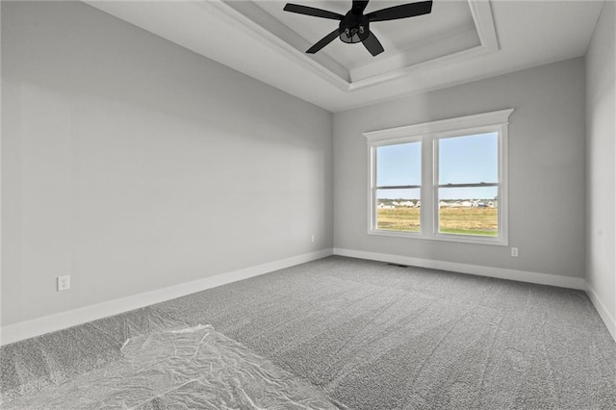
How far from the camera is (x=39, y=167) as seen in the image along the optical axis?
2377 mm

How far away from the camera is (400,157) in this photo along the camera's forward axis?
16.6 ft

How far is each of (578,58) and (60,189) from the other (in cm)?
566

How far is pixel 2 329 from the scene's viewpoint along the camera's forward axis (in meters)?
2.20

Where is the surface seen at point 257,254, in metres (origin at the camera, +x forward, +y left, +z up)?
(4.26, 0.73, -0.71)

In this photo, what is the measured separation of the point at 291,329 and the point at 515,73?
4.30 m

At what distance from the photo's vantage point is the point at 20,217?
90.0 inches

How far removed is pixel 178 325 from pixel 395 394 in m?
1.83

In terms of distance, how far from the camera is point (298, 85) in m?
4.42

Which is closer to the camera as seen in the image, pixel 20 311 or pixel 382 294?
pixel 20 311

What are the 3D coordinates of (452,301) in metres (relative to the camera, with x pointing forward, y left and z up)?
(3.15, -1.54, -1.03)

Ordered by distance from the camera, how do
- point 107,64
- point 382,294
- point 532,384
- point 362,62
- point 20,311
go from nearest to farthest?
point 532,384, point 20,311, point 107,64, point 382,294, point 362,62

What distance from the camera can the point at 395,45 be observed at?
3.95 metres

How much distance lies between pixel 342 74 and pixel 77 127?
3448 millimetres

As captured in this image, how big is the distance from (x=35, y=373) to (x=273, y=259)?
9.64 ft

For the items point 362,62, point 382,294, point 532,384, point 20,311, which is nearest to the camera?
point 532,384

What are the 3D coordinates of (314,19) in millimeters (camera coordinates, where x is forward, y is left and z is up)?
(3361, -71, 2108)

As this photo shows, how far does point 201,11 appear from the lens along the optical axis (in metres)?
2.71

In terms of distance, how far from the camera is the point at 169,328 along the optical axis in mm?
2482

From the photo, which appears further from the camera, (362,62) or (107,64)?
(362,62)

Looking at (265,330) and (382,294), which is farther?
(382,294)

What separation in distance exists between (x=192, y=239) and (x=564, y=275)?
454cm

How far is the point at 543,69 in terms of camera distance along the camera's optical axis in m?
3.75
